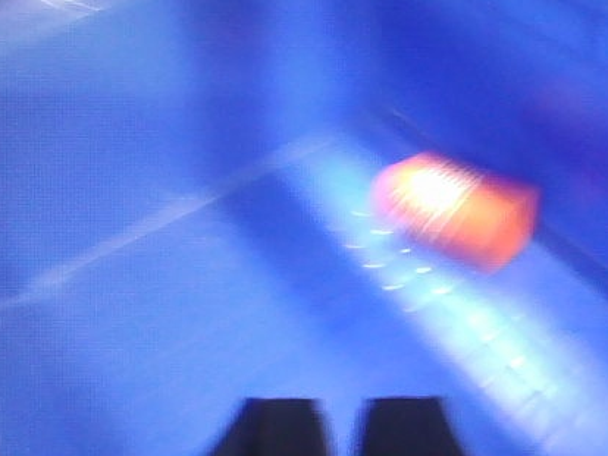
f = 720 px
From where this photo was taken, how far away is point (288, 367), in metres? About 0.410 m.
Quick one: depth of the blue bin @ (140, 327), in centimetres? About 44.9 cm.
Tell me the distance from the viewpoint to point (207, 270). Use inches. About 18.6 in.
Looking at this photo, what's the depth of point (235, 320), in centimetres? About 43.9 cm.
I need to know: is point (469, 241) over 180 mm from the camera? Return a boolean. True
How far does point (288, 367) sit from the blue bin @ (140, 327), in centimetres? About 10.1 cm.
